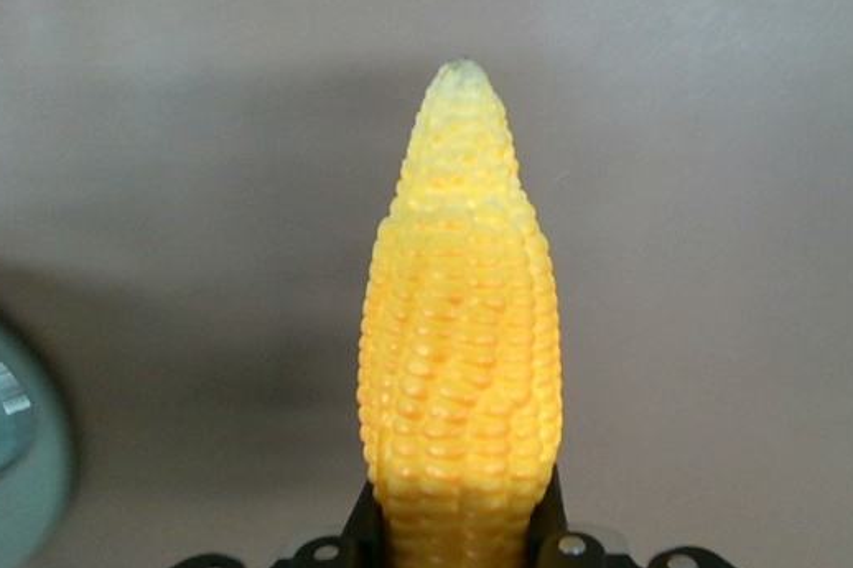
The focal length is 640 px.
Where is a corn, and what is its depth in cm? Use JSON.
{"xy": [458, 364], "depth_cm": 11.9}
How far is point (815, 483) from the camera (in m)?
0.43
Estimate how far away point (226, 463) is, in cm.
44.6
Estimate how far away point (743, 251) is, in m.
0.38
